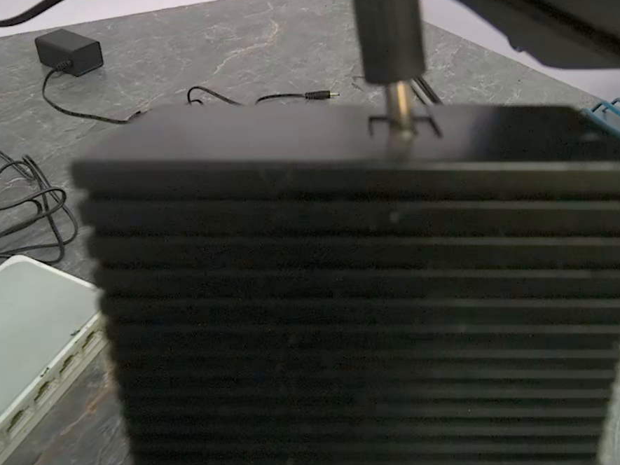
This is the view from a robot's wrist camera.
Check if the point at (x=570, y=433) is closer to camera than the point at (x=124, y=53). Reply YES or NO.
YES.
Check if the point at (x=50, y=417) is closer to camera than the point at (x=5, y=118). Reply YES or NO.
YES.
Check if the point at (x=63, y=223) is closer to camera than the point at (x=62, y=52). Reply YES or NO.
YES.
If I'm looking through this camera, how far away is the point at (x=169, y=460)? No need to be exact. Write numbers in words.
Seven centimetres.
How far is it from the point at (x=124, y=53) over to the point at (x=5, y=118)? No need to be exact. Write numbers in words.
Fifteen centimetres.
